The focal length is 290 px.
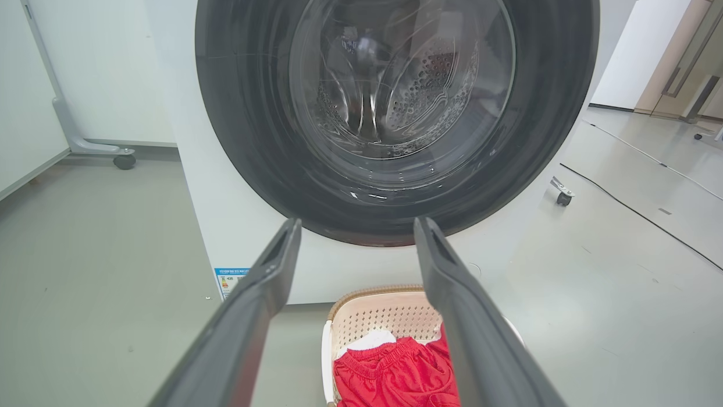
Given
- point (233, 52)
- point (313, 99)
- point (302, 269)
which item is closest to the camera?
point (233, 52)

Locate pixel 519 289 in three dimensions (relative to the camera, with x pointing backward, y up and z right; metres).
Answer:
(-0.783, -0.242, 0.448)

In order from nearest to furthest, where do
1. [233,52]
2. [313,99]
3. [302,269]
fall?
[233,52] → [313,99] → [302,269]

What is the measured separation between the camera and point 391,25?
0.367 metres

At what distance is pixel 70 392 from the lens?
39.8 cm

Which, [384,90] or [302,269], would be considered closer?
[384,90]

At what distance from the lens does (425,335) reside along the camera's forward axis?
1.769ft

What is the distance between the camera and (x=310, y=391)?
46.0cm

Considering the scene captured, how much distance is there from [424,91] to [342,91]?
0.121 meters

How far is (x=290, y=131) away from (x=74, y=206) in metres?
0.787

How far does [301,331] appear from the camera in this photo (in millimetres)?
557

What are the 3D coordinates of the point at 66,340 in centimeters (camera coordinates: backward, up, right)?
(-45.9, -24.5, -53.0)

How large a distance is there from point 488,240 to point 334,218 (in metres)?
0.310

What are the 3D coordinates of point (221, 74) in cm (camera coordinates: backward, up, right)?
(-33.4, 15.2, -16.5)

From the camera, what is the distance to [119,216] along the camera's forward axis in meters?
0.744

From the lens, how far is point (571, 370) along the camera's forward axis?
59.6 centimetres

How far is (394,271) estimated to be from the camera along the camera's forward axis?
1.878 feet

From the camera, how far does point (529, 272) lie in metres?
0.840

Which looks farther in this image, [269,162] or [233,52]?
[269,162]

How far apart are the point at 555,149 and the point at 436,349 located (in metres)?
0.390

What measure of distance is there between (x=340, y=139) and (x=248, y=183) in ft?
0.500

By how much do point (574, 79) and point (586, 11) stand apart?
0.079m

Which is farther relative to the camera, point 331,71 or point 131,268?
point 131,268
